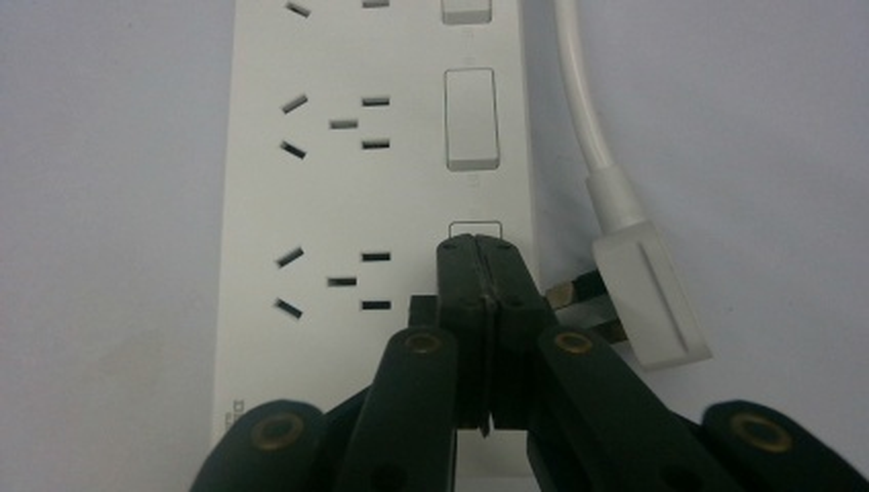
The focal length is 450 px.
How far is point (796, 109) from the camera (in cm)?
14.2
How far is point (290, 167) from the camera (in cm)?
12.5
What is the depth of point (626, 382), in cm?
6.1
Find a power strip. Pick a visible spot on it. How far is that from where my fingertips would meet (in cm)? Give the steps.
Where the fingertips would meet: at (469, 271), depth ≈ 11.2 cm
Power strip: at (378, 152), depth ≈ 12.4 cm
Forward = object depth - fingertip depth = 12.4 - 11.2 = 1.2 cm
Right of the fingertips ≈ -2.4 cm
Down from the fingertips ≈ -3.2 cm
Distance = sqrt(forward^2 + right^2 + down^2) = sqrt(1.2^2 + (-2.4)^2 + (-3.2)^2) = 4.2 cm
